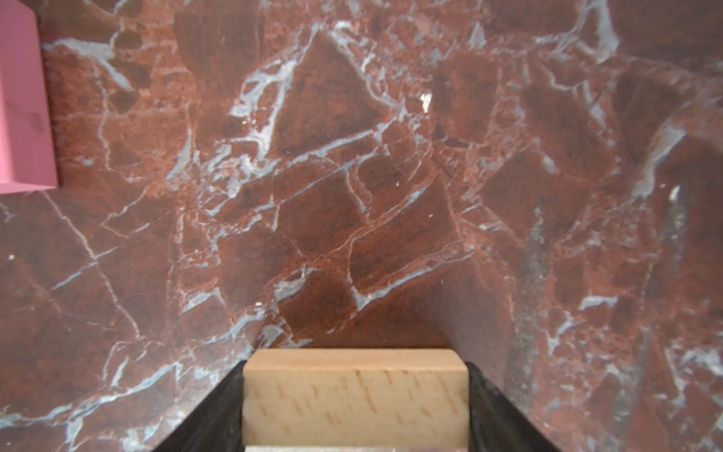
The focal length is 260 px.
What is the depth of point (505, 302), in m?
0.100
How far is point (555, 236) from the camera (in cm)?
9.9
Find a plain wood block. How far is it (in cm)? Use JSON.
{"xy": [320, 397], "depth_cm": 8.3}
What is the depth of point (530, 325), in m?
0.100
